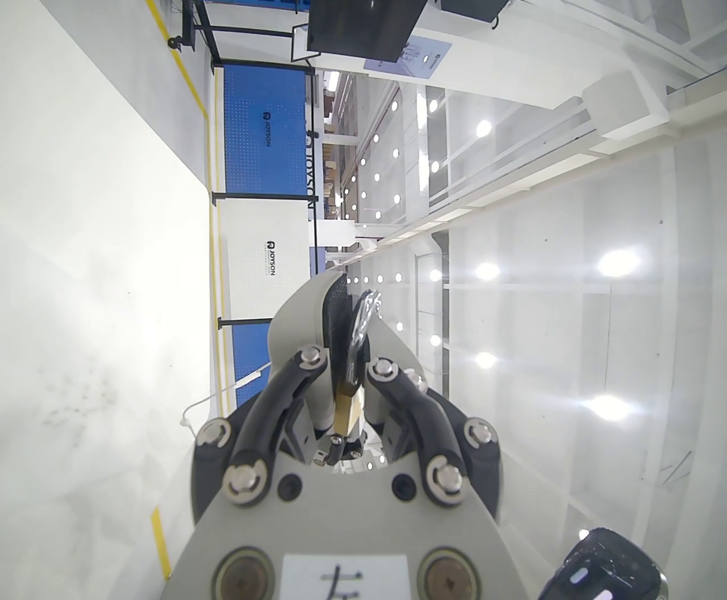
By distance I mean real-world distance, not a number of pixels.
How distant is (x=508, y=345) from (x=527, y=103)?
3.603 metres

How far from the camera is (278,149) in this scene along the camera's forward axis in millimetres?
3148

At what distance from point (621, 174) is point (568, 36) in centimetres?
181.1

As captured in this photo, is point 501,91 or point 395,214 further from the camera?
point 395,214

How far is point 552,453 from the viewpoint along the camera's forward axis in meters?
3.996

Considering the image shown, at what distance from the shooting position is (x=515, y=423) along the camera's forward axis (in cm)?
448.7

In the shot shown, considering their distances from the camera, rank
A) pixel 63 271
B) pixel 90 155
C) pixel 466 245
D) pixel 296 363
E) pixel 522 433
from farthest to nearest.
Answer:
1. pixel 466 245
2. pixel 522 433
3. pixel 90 155
4. pixel 63 271
5. pixel 296 363

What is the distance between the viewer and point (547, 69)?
9.341 ft

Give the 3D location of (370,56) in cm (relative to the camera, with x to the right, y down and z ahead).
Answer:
(14.2, -211.3, 225.5)

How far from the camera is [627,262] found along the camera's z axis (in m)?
3.244

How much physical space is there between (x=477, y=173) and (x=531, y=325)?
2719 mm

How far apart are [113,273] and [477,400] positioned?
5.847 m

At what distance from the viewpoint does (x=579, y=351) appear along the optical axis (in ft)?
12.117

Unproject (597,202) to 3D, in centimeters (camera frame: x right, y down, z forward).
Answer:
(330.4, -132.8, 349.2)

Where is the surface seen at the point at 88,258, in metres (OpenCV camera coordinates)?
(-0.279, -0.044, 0.270)

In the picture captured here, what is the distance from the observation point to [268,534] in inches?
2.03

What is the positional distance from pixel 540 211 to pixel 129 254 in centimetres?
510.1

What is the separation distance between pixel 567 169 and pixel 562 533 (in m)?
5.455

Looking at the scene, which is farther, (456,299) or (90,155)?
(456,299)

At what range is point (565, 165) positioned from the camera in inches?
140.59

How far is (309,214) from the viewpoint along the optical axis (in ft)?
10.982

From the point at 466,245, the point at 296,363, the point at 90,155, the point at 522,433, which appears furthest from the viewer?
the point at 466,245

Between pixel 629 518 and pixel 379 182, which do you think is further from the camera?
pixel 379 182
